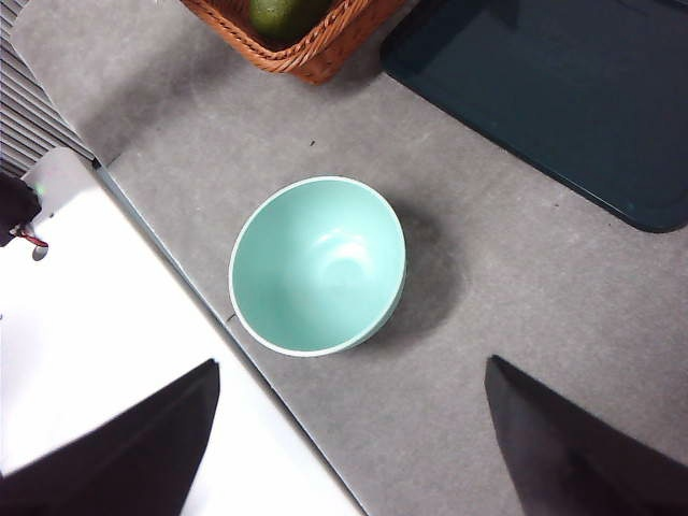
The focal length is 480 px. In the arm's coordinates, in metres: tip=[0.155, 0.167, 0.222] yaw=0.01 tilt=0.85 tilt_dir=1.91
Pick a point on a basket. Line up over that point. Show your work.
Basket: pixel (318, 54)
Where the gripper would land: (464, 434)
Offset right in the image ≈ -0.081 m
Offset up in the image ≈ 0.275 m
Image right, in the arm's axes = (cos(yaw), sin(yaw)) = (cos(0.01), sin(0.01)) = (1.000, 0.010)
Image up, in the arm's axes = (-sin(yaw), cos(yaw)) = (-0.010, 1.000)
Move = offset right × image right + offset up × image up = -0.081 × (1.000, 0.010) + 0.275 × (-0.010, 1.000) = (-0.084, 0.274) m
Target = tip + move = (0.155, 0.167) + (-0.084, 0.274) = (0.071, 0.441) m
Length of the move = √((-0.084)² + 0.274²) = 0.287 m
Already lined up (within 0.02 m)? 0.287 ≥ 0.02, so no
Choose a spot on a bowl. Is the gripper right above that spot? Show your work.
Bowl: pixel (318, 260)
Where the gripper would land: (464, 434)
Offset right in the image ≈ -0.095 m
Offset up in the image ≈ 0.121 m
Image right, in the arm's axes = (cos(yaw), sin(yaw)) = (cos(0.01), sin(0.01)) = (1.000, 0.010)
Image up, in the arm's axes = (-sin(yaw), cos(yaw)) = (-0.010, 1.000)
Move = offset right × image right + offset up × image up = -0.095 × (1.000, 0.010) + 0.121 × (-0.010, 1.000) = (-0.096, 0.120) m
Target = tip + move = (0.155, 0.167) + (-0.096, 0.120) = (0.059, 0.287) m
Length of the move = √((-0.096)² + 0.120²) = 0.154 m
Lined up (within 0.02 m)? 0.154 ≥ 0.02, so no
